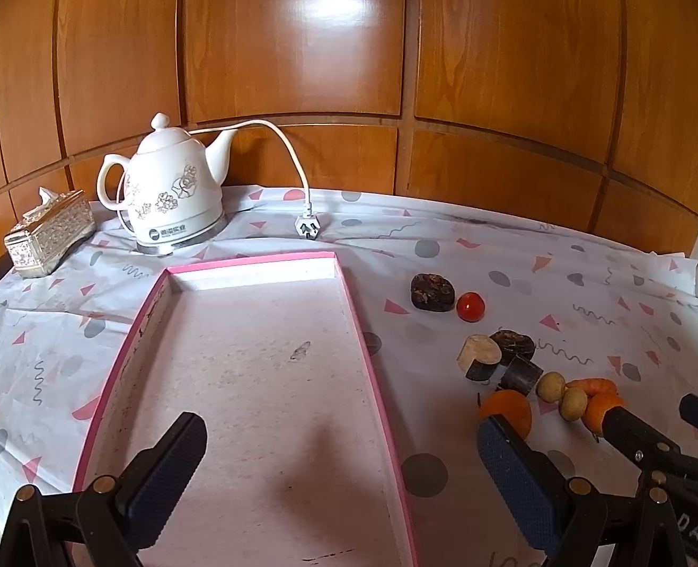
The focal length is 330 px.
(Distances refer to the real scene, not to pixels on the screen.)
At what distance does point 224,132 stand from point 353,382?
379 millimetres

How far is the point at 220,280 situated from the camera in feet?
1.045

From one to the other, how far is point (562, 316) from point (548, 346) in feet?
0.227

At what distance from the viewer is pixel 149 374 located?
21.9 cm

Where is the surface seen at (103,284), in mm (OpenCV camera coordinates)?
(-325, -9, 342)

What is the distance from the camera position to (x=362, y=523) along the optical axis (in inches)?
5.48

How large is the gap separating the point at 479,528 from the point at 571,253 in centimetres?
46.6

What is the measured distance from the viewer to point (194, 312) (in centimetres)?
28.8

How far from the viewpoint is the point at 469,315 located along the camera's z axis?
0.970ft

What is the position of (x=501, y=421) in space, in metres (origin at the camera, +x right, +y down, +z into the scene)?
(0.052, 0.045, 0.093)

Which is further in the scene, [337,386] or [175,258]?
[175,258]

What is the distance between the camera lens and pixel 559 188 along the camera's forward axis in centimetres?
46.8

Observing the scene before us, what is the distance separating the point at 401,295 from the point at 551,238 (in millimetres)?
342

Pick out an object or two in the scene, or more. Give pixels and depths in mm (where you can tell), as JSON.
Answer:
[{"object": "silver tissue box", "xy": [50, 233]}, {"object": "white floral kettle", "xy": [172, 193], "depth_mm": 370}, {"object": "shallow pink-rimmed tray", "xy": [309, 373], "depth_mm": 231}]

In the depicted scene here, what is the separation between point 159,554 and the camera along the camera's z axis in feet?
0.352

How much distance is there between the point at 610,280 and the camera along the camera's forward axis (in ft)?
1.213

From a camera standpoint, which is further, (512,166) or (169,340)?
(512,166)

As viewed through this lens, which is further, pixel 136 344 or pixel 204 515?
pixel 136 344
